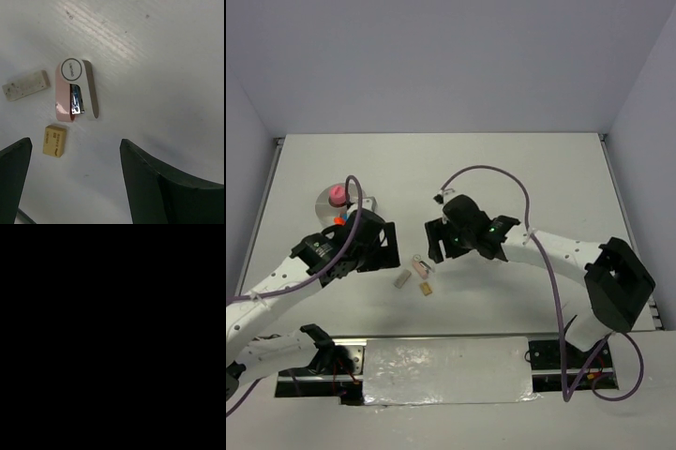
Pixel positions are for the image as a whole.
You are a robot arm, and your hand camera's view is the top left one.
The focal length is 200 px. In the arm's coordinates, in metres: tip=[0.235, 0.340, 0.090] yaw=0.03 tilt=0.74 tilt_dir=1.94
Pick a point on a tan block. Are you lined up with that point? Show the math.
Tan block: at (54, 140)
Going straight down, the gripper lands at: (96, 123)
Error right in the image ≈ -0.046 m
Error up in the image ≈ -0.021 m
Image right, in the arm's axes = (cos(yaw), sin(yaw)) = (cos(0.03), sin(0.03)) = (1.000, 0.030)
Image up, in the arm's axes = (-sin(yaw), cos(yaw)) = (-0.030, 1.000)
Move = error right × image right + error up × image up = -0.046 × (1.000, 0.030) + (-0.021) × (-0.030, 1.000) = (-0.045, -0.022) m
Target = tip + move = (0.235, 0.340) + (-0.045, -0.022) = (0.190, 0.318) m
Length of the move = √((-0.045)² + (-0.022)²) = 0.050 m
Lined up (within 0.02 m)? 0.050 ≥ 0.02, so no
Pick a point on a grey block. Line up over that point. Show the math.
Grey block: at (25, 84)
Going straight down, the gripper lands at: (96, 123)
Error right in the image ≈ -0.078 m
Error up in the image ≈ 0.042 m
Image right, in the arm's axes = (cos(yaw), sin(yaw)) = (cos(0.03), sin(0.03)) = (1.000, 0.030)
Image up, in the arm's axes = (-sin(yaw), cos(yaw)) = (-0.030, 1.000)
Move = error right × image right + error up × image up = -0.078 × (1.000, 0.030) + 0.042 × (-0.030, 1.000) = (-0.079, 0.040) m
Target = tip + move = (0.235, 0.340) + (-0.079, 0.040) = (0.156, 0.380) m
Length of the move = √((-0.079)² + 0.040²) = 0.089 m
Lined up before moving (within 0.02 m)? 0.089 ≥ 0.02, so no
